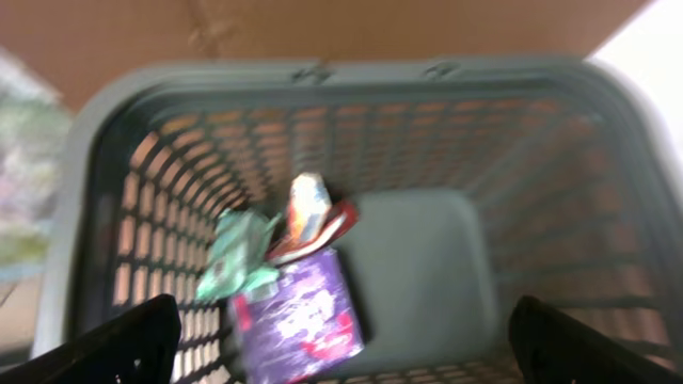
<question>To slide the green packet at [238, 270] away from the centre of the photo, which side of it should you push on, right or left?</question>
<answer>right</answer>
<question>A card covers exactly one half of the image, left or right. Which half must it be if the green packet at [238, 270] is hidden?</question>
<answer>left</answer>
